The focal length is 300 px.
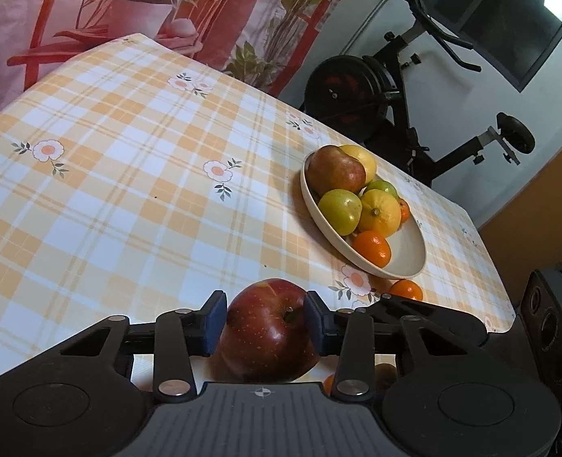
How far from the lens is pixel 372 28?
143.9cm

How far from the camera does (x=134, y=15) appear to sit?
41.4cm

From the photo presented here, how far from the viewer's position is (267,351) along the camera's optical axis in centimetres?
13.4

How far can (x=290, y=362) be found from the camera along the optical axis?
0.449 feet

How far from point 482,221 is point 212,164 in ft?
5.07

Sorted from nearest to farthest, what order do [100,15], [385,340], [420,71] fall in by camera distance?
[385,340]
[100,15]
[420,71]

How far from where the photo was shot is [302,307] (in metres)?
0.15

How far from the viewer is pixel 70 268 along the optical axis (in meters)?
0.16

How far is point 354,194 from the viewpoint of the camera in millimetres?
305

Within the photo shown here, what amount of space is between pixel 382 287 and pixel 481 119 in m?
1.42

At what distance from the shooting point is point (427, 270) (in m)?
0.40

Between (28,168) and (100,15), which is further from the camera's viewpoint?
(100,15)

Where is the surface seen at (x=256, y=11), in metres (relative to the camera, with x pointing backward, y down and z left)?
(-0.654, -0.576, 0.055)

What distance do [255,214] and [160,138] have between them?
0.411 feet

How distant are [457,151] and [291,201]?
1.14m

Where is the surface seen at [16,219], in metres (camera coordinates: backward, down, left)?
(-0.154, -0.006, 0.187)

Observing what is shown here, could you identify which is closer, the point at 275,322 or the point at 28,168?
the point at 275,322

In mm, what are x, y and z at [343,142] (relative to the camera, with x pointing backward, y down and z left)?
(-527, -154, -114)

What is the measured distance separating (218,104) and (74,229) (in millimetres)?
275

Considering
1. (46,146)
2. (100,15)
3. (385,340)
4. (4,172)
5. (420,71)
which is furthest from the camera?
(420,71)

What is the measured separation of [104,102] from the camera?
27.2cm

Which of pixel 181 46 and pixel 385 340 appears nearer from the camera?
pixel 385 340

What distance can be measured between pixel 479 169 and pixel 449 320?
148.1cm
